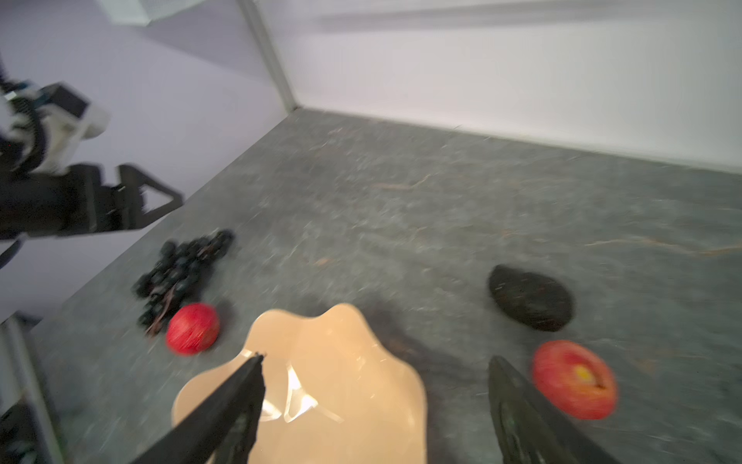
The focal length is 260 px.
Which way should the red apple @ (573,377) be pushed to move it toward the middle of the photo, right or left?
left
Suppose the image is mirrored across its vertical midline. Is the black bumpy avocado-like fruit @ (529,295) then right or left of centre?
left
